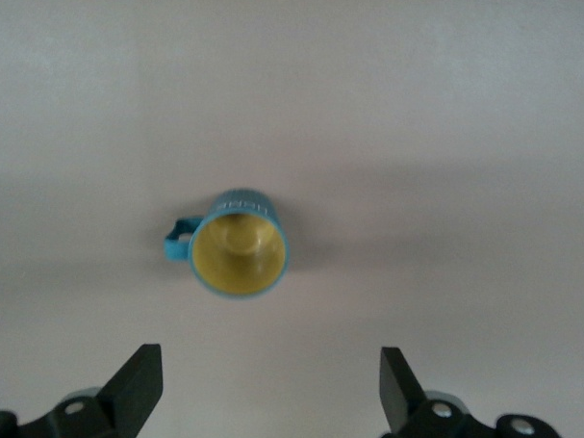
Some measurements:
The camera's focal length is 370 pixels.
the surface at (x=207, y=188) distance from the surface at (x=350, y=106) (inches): 6.8
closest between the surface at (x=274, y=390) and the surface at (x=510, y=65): surface at (x=510, y=65)
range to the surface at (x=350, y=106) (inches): 15.1
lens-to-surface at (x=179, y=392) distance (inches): 18.2
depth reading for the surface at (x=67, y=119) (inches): 14.2
